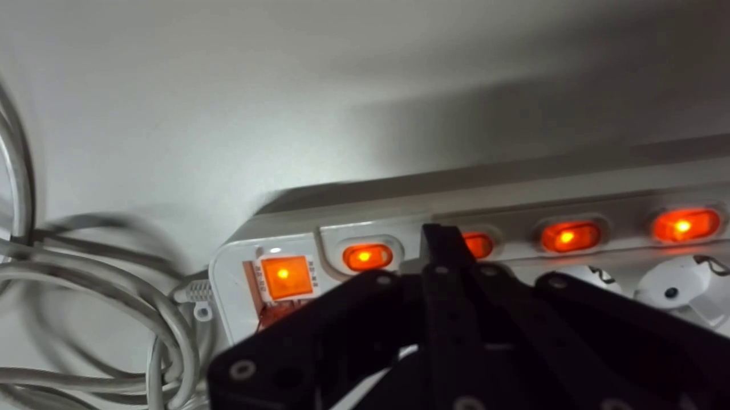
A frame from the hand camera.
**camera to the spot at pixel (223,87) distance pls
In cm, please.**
Estimated at 20.2 cm.

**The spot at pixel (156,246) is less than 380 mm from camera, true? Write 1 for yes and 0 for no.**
1

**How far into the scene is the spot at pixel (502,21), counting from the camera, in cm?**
The camera is 17.8 cm from the spot at pixel (502,21).

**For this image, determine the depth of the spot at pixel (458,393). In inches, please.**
It's roughly 2.8 in from the lens.

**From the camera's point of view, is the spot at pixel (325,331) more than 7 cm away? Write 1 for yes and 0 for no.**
1

